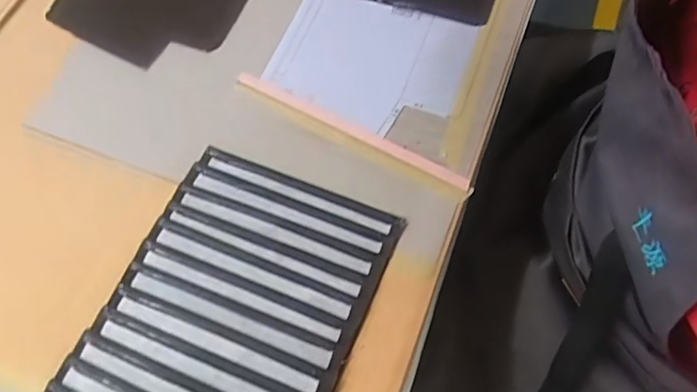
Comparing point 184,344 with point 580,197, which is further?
point 580,197

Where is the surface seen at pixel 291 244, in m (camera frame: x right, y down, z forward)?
(-0.042, 0.036, 0.406)

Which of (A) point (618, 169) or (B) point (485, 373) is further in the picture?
(B) point (485, 373)

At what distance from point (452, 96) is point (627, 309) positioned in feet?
0.706

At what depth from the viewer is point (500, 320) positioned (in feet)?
1.660

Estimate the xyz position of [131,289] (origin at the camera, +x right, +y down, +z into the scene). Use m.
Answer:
(-0.157, 0.068, 0.394)

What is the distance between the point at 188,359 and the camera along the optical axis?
371 mm

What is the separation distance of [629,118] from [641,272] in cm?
9.0

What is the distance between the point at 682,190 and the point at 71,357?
38.8 centimetres

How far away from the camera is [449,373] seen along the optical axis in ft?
1.638

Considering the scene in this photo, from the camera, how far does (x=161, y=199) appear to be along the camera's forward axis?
1.414 ft

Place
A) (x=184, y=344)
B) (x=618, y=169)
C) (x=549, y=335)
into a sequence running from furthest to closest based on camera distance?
(x=549, y=335)
(x=184, y=344)
(x=618, y=169)

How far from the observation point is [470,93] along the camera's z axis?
45.3cm

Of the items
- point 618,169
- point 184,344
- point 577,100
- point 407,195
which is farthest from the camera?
point 577,100

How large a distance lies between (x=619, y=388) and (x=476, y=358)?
118 mm

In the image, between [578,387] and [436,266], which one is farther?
[578,387]

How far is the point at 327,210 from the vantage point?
42.0 centimetres

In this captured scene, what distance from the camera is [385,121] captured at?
1.471ft

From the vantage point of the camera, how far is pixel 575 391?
450 millimetres

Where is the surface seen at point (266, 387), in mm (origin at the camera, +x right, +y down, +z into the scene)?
(-55, 127, 362)

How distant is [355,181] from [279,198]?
0.062m

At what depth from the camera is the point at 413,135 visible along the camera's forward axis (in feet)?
1.443

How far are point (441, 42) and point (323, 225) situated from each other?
7.79 inches
